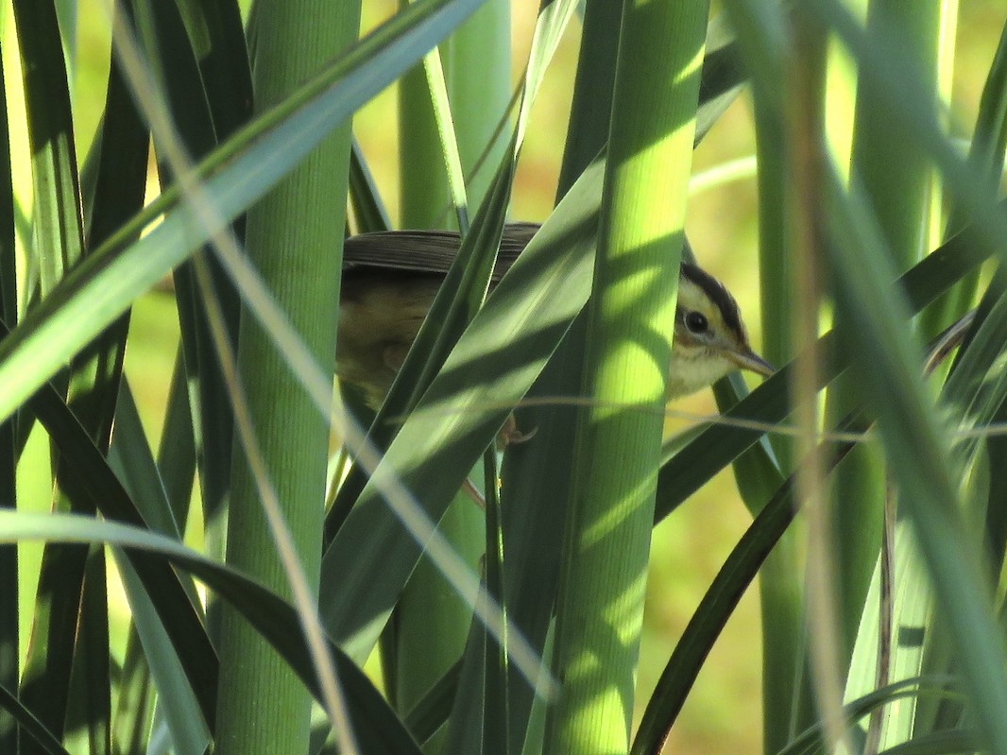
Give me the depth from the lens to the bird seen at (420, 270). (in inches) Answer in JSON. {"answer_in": 15.5}
